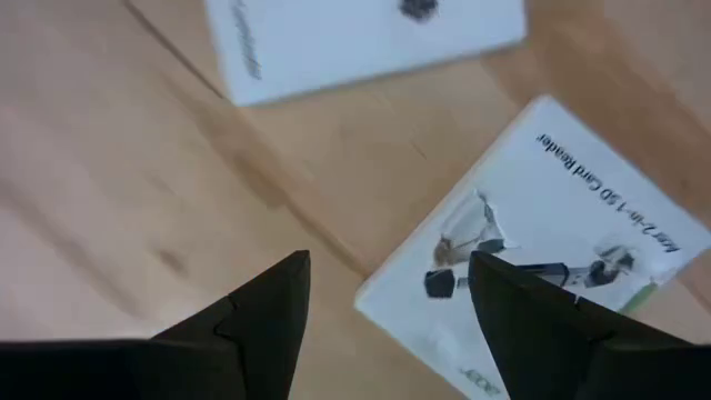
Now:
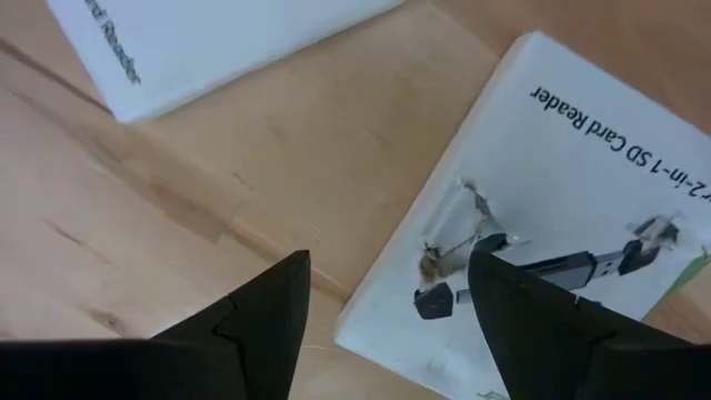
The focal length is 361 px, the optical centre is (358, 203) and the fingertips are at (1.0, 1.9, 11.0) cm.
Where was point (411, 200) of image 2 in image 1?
[436, 203]
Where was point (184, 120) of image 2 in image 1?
[276, 114]
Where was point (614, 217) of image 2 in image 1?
[586, 240]
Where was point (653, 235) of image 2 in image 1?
[614, 259]
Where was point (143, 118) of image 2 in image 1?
[252, 106]
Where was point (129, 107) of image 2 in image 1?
[245, 96]
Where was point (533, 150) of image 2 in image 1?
[533, 180]
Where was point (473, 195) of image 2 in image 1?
[484, 205]
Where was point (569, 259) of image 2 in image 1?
[547, 267]
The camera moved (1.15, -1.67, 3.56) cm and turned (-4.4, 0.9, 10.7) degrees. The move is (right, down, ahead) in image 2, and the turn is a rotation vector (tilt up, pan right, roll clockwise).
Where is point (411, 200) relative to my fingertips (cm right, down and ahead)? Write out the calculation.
Same point in image 1: (436, 203)
Lens distortion: small
Corrected for the turn = (436, 203) rotated by (4.4, -0.9, -10.7) degrees = (427, 161)
Shift in y = 161 - 200 = -39 px
Pixels from centre = 161 - 203 = -42 px
Depth = (focal length * move down - pixels from centre * move ahead) / shift = (361 * (-1.67) - (-42) * 3.56) / (-39) = (-602.87 - (-149.52)) / (-39) = -453.35 / (-39) = 11.6 cm
Right of the camera = (x - centre x) * depth / focal length = (411 - 358) * 11.6 / 361 = 1.7 cm
Down from the camera = (y - centre y) * depth / focal length = (200 - 203) * 11.6 / 361 = -0.1 cm
From the fingertips = (right, down, depth) - fingertips = (1.7, -0.1, 11.6) - (1.0, 1.9, 11.0) = (0.7, -2.0, 0.6) cm
If I closed now, would that point be between the fingertips? maybe
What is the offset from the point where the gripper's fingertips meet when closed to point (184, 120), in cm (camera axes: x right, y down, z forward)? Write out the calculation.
Same point in image 1: (276, 114)
Lens distortion: small
Corrected for the turn = (276, 114) rotated by (4.4, -0.9, -10.7) degrees = (250, 102)
Shift in x = 250 - 184 = 66 px
Pixels from centre = 250 - 358 = -108 px
Depth = (focal length * move right - pixels from centre * move ahead) / shift = (361 * 1.15 - (-108) * 3.56) / 66 = (415.15 - (-384.48)) / 66 = 799.63 / 66 = 12.1 cm
Right of the camera = (x - centre x) * depth / focal length = (184 - 358) * 12.1 / 361 = -5.8 cm
Down from the camera = (y - centre y) * depth / focal length = (120 - 203) * 12.1 / 361 = -2.8 cm
From the fingertips = (right, down, depth) - fingertips = (-5.8, -2.8, 12.1) - (1.0, 1.9, 11.0) = (-6.8, -4.7, 1.1) cm
If I closed now, would that point be between the fingertips? no
